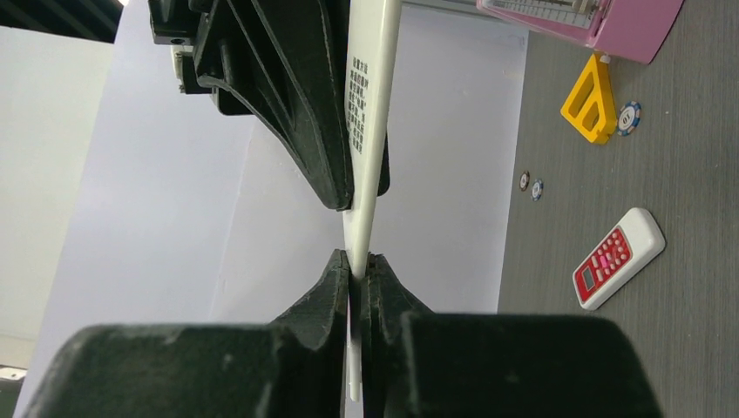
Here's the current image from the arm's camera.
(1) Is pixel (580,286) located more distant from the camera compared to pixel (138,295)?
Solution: no
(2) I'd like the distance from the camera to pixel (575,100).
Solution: 555 millimetres
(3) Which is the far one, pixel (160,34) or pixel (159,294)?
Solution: pixel (159,294)
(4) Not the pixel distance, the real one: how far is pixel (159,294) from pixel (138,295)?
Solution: 42 millimetres
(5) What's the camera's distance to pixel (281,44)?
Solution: 107 millimetres
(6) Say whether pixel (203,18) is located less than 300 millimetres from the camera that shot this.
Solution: yes
